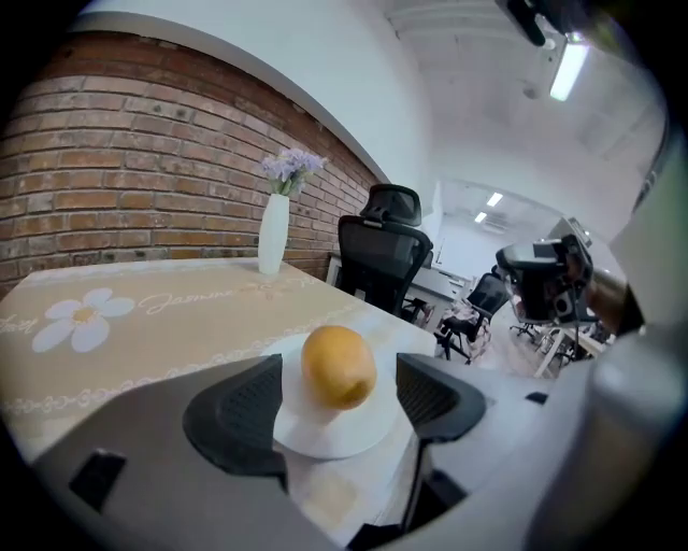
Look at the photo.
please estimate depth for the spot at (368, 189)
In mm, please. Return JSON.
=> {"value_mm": 1266}
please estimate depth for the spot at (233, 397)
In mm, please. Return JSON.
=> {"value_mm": 46}
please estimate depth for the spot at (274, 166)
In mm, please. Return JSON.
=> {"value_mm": 330}
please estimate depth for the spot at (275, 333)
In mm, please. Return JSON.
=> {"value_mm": 218}
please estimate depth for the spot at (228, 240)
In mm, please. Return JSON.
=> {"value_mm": 565}
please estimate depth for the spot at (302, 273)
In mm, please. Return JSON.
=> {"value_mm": 507}
